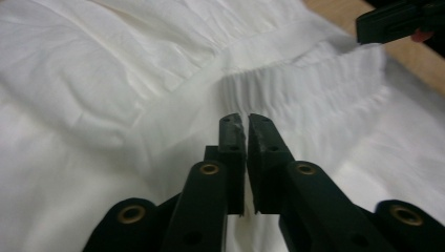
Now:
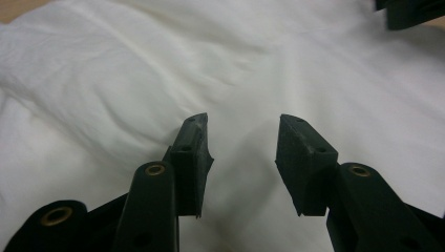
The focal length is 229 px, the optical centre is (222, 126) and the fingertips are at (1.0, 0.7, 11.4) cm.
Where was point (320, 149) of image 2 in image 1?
[272, 148]
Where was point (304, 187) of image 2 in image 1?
[258, 186]
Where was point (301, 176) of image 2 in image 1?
[257, 175]
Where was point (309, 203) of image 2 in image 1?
[264, 201]
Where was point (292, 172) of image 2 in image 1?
[253, 171]
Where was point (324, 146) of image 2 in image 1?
[278, 145]
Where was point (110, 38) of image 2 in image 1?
[76, 30]
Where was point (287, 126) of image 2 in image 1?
[251, 125]
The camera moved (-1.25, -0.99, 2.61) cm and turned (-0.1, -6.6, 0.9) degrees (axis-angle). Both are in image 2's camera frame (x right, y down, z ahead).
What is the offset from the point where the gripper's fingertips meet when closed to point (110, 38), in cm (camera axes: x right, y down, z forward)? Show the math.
In image 1: (76, 30)
Lens distortion: small
Corrected for the turn = (76, 30) rotated by (0.1, 6.6, -0.9) degrees = (109, 38)
Disparity in x = 109 - 110 = -1 px, too small to triangulate
Depth ≈ 21.4 cm
Right of the camera ≈ -10.6 cm
Down from the camera ≈ -8.3 cm
Offset = (right, down, depth) - fingertips = (-10.6, -8.3, 21.4) - (1.0, 0.7, 11.4) = (-11.6, -9.0, 10.0) cm
Between the fingers? no
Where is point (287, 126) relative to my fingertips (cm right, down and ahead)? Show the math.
In image 1: (251, 125)
Lens distortion: small
Corrected for the turn = (251, 125) rotated by (0.1, 6.6, -0.9) degrees = (278, 124)
Disparity in x = 278 - 287 = -9 px, too small to triangulate
Depth ≈ 10.0 cm
Right of the camera = (x - centre x) * depth / focal length = (287 - 222) * 10.0 / 229 = 2.8 cm
Down from the camera = (y - centre y) * depth / focal length = (126 - 126) * 10.0 / 229 = 0.0 cm
Offset = (right, down, depth) - fingertips = (2.8, 0.0, 10.0) - (1.0, 0.7, 11.4) = (1.8, -0.7, -1.4) cm
Between the fingers? maybe
